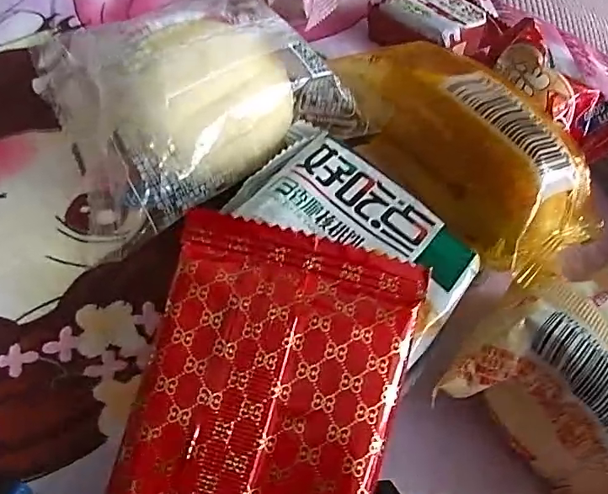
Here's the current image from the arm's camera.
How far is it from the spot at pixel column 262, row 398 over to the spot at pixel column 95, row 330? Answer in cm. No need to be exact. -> 5 centimeters
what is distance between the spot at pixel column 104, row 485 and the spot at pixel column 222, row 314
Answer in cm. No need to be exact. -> 5 centimeters
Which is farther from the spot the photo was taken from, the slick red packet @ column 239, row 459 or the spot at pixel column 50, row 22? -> the spot at pixel column 50, row 22
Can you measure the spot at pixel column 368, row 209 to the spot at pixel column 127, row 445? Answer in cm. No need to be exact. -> 9 centimeters
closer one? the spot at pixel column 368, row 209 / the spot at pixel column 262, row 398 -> the spot at pixel column 262, row 398
